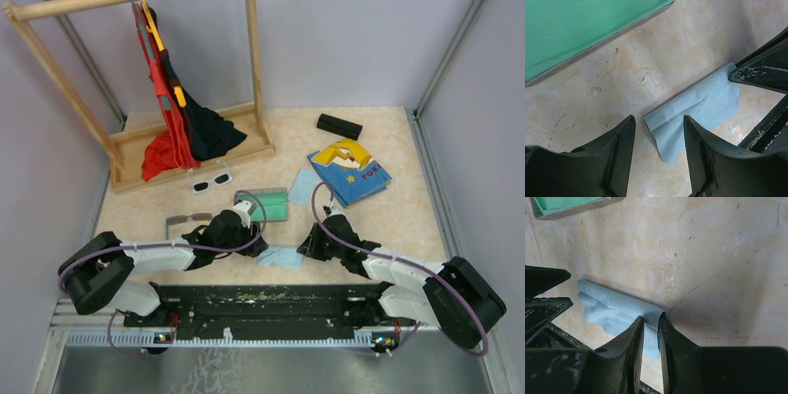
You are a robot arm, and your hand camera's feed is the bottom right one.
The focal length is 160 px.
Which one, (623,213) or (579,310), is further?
(579,310)

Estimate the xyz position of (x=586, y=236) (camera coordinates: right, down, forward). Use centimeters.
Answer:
(-8.3, -7.1, 18.8)

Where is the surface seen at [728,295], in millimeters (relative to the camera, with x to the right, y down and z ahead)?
(50, -1, 111)

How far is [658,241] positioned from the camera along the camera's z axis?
0.435 feet

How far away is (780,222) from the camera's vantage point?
0.085 meters

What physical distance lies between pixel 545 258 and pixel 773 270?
1.040ft

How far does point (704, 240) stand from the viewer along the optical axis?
11.1 centimetres

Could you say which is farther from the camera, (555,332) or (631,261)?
(555,332)

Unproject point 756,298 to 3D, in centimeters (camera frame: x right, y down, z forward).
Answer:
(6.3, 0.1, 10.2)

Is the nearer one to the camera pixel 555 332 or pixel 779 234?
pixel 779 234

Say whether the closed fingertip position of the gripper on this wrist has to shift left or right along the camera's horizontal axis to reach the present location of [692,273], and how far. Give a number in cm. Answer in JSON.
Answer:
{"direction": "right", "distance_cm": 3.1}

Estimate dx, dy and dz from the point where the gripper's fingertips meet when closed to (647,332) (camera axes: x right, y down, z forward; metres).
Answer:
(-0.005, 0.016, 0.013)

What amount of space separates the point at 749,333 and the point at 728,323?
15 millimetres

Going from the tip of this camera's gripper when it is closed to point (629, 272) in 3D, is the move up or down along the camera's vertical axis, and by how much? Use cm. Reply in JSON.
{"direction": "up", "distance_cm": 4.5}

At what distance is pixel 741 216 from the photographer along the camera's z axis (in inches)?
3.72

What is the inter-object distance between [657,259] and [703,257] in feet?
0.134

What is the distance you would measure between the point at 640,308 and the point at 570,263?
142 mm

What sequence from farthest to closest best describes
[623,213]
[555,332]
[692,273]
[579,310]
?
[555,332] > [579,310] > [623,213] > [692,273]

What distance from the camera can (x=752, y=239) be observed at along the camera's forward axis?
0.094 metres

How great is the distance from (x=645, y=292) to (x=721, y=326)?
2.96 inches

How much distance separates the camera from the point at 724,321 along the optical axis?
118 mm

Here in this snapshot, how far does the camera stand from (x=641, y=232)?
0.140 meters

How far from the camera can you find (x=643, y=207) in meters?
0.133

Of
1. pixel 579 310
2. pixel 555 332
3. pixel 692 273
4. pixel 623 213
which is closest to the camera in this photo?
pixel 692 273

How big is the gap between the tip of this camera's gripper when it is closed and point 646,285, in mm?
32

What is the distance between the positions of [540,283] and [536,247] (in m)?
0.126

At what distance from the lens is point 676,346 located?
0.260ft
